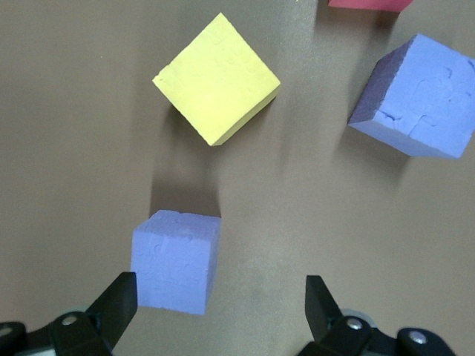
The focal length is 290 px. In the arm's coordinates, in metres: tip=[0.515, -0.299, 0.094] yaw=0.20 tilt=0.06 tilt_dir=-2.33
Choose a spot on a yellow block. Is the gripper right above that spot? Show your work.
Yellow block: pixel (217, 78)
Spot straight below the gripper: (234, 235)
Error right in the image ≈ -0.004 m
Error up in the image ≈ 0.125 m
Image right, in the arm's axes = (cos(yaw), sin(yaw)) = (cos(0.20), sin(0.20)) = (0.980, 0.199)
Image up, in the arm's axes = (-sin(yaw), cos(yaw)) = (-0.199, 0.980)
Move = error right × image right + error up × image up = -0.004 × (0.980, 0.199) + 0.125 × (-0.199, 0.980) = (-0.029, 0.122) m
New position = tip + move = (0.515, -0.299) + (-0.029, 0.122) = (0.486, -0.177) m
Distance to move = √((-0.029)² + 0.122²) = 0.125 m
Lined up (within 0.02 m)? 0.125 ≥ 0.02, so no
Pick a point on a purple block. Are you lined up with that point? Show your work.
Purple block: pixel (176, 260)
Spot straight below the gripper: (234, 235)
Error right in the image ≈ -0.038 m
Error up in the image ≈ 0.000 m
Image right, in the arm's axes = (cos(yaw), sin(yaw)) = (cos(0.20), sin(0.20)) = (0.980, 0.199)
Image up, in the arm's axes = (-sin(yaw), cos(yaw)) = (-0.199, 0.980)
Move = error right × image right + error up × image up = -0.038 × (0.980, 0.199) + 0.000 × (-0.199, 0.980) = (-0.037, -0.008) m
New position = tip + move = (0.515, -0.299) + (-0.037, -0.008) = (0.478, -0.307) m
Distance to move = √((-0.037)² + (-0.008)²) = 0.038 m
Lined up (within 0.02 m)? 0.038 ≥ 0.02, so no
